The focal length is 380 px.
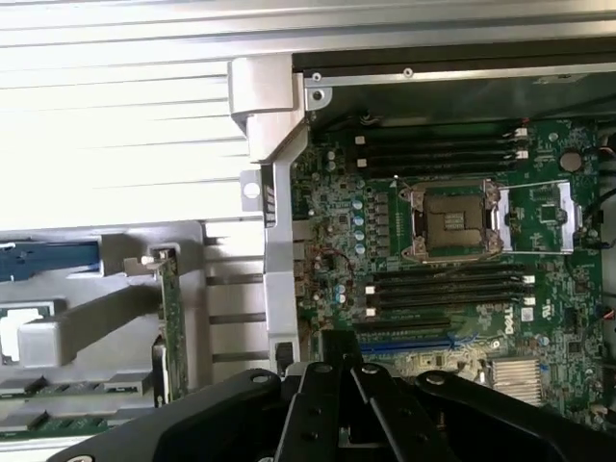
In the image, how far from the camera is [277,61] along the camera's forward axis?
206 millimetres

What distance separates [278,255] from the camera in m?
0.22

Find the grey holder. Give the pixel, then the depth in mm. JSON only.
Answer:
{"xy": [78, 319], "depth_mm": 263}

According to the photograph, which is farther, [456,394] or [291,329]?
[291,329]

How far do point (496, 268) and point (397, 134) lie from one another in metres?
0.16

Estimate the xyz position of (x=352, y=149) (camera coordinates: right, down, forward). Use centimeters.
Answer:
(4.2, -8.0, 35.5)

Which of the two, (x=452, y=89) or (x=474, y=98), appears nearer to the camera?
(x=452, y=89)

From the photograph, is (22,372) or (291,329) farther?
(22,372)

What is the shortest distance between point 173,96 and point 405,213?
0.26m

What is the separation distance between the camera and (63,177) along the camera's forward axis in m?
0.38

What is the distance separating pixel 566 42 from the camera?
0.678 feet

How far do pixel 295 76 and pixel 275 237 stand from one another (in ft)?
0.30

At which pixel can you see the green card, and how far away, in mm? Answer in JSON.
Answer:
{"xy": [171, 319], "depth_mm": 314}

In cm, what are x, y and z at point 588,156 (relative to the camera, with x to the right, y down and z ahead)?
(26.9, -7.6, 35.9)

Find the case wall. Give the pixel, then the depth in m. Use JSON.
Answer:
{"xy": [274, 192], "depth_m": 0.226}

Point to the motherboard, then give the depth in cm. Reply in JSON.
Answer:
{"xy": [452, 290], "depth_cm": 36.2}

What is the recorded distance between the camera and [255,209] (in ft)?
0.74

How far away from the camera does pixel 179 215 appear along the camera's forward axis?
0.38 meters

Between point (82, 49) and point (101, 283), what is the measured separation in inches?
9.17

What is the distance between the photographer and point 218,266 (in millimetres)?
381

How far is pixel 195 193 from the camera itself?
1.238ft
